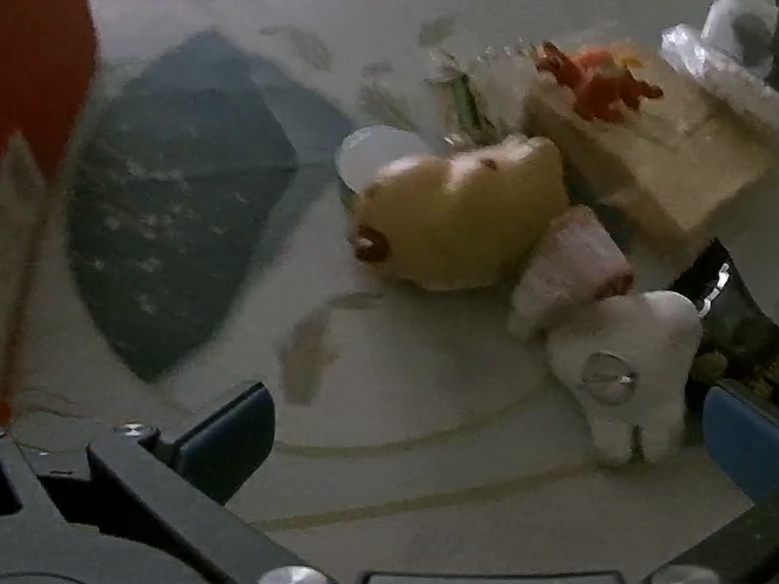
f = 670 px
Question: If you traced a finger across the picture starting from its right side, would it hit the white tooth plush located at x=628, y=374 after the yellow plush located at x=462, y=213?
[a] no
[b] yes
Answer: [a]

Question: Wiping the photo from its right edge toward its left edge, which gets reached sooner, the yellow plush located at x=462, y=213 or the white tooth plush located at x=628, y=374?
[a] the yellow plush
[b] the white tooth plush
Answer: [b]

Question: Treating the picture as a map oriented with south at the top, which is further south: the yellow plush located at x=462, y=213 or the white tooth plush located at x=628, y=374?
[a] the yellow plush
[b] the white tooth plush
Answer: [a]

